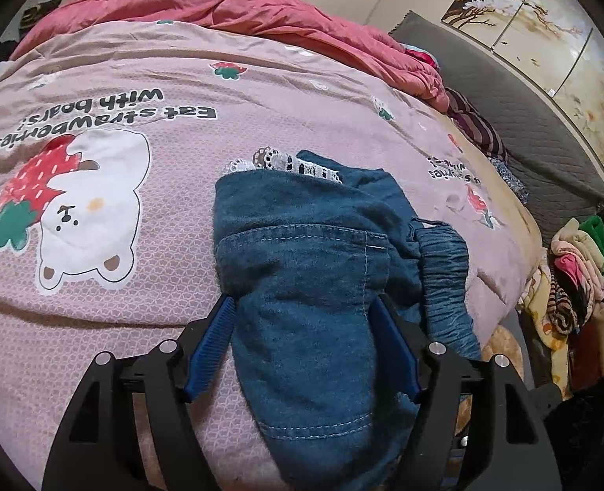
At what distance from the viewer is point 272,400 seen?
8.8 cm

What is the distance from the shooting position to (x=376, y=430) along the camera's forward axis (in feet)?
0.271

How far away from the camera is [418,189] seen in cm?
29.1

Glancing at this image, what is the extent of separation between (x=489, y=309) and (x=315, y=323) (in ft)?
0.938

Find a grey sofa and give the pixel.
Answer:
(538, 146)

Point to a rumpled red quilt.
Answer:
[262,20]

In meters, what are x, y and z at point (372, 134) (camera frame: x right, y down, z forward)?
(0.109, -0.169, 0.332)

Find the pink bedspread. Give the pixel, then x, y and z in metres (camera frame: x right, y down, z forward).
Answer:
(144, 87), at (-0.172, -0.171, 0.180)

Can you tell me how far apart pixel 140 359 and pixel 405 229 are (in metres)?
0.153

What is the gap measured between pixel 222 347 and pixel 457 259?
13.6 centimetres

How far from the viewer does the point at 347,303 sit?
0.338ft

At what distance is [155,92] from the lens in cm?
18.4

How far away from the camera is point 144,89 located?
0.179m

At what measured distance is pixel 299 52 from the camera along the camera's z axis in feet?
1.339

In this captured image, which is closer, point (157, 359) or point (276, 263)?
point (157, 359)

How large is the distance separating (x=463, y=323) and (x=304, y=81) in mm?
386

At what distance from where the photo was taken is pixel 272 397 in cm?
8.9

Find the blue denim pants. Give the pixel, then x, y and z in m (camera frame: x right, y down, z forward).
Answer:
(310, 280), at (0.004, 0.014, 0.100)

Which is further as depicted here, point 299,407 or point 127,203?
point 127,203

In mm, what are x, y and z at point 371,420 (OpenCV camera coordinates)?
(30, 76, 81)

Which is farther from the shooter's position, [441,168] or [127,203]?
[441,168]
